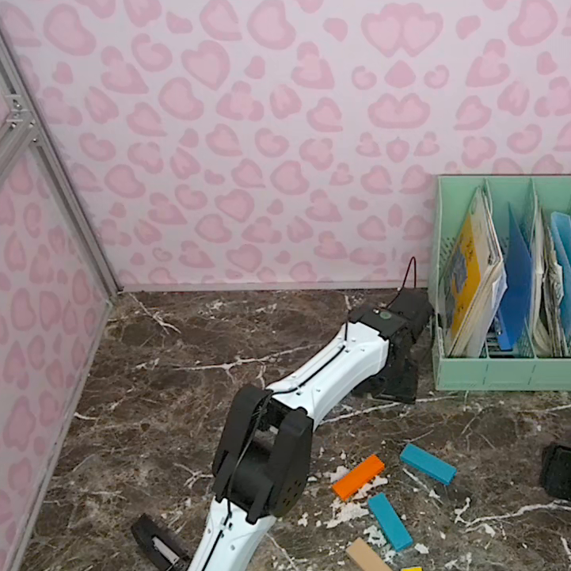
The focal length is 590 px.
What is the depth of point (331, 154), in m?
1.051
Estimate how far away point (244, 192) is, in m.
1.105
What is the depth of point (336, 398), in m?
0.690
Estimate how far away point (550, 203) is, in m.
1.057
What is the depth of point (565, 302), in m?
0.958
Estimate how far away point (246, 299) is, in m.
1.222
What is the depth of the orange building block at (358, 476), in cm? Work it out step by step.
Edge pixels: (336, 494), (381, 459)
Actual span ≈ 9.2 cm
Span in the image = √((381 − 336)² + (494 − 459)²) = 57 px
Distance = focal length × actual span / span in the image = 590 × 9.2 / 57 = 95.2 cm
